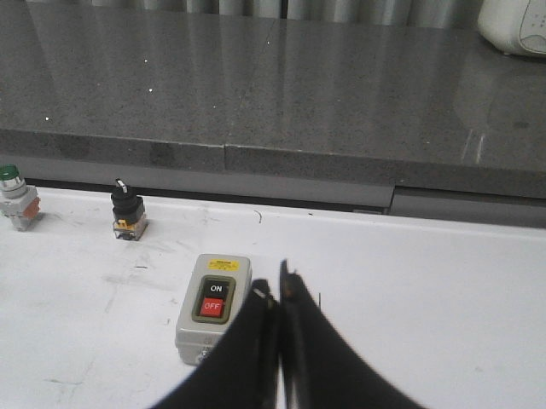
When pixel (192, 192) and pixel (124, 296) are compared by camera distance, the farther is pixel (192, 192).
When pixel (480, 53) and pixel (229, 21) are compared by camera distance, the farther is pixel (229, 21).
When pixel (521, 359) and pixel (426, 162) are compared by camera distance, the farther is pixel (426, 162).
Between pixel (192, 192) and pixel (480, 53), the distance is 25.7 inches.
